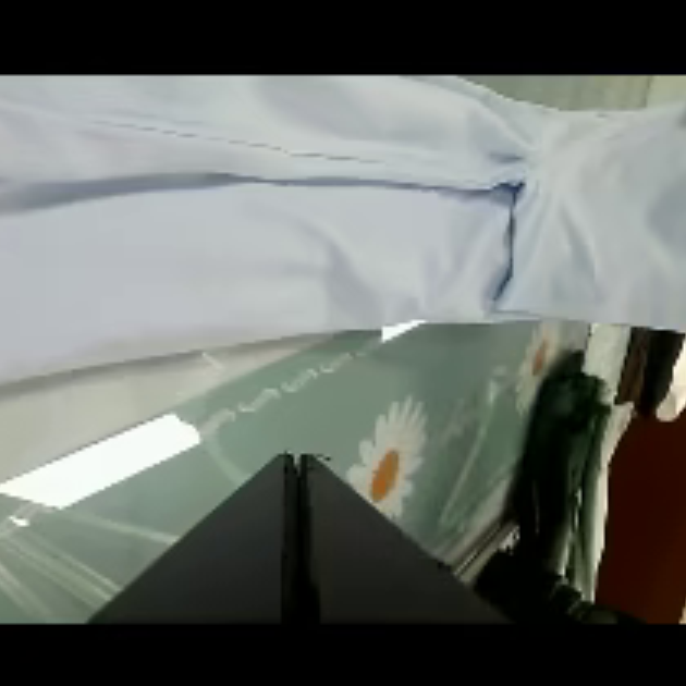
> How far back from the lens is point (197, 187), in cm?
Approximately 31.2 centimetres.
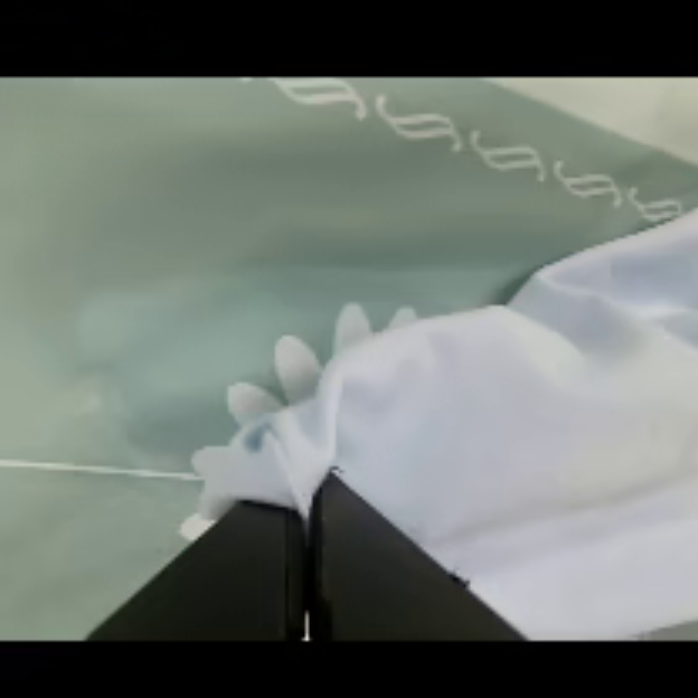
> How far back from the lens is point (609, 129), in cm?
Approximately 27.8 centimetres.
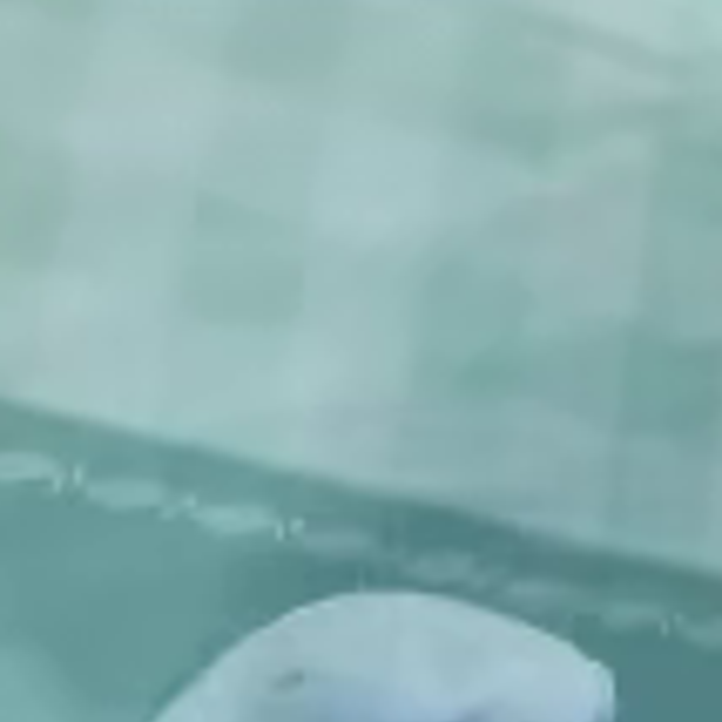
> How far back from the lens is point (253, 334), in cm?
Approximately 51.0 centimetres.
